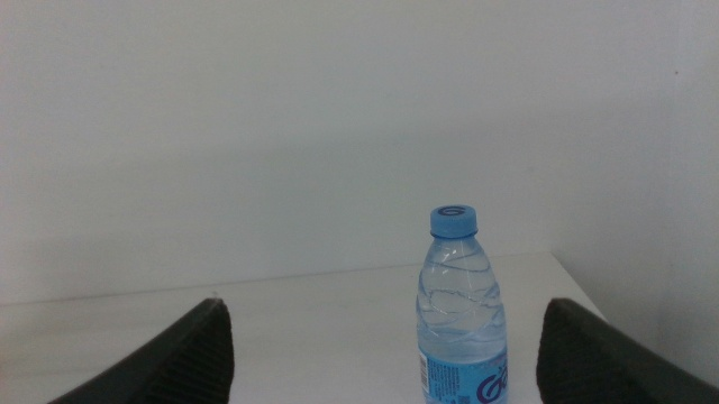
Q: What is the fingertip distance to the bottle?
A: 24.5 centimetres away.
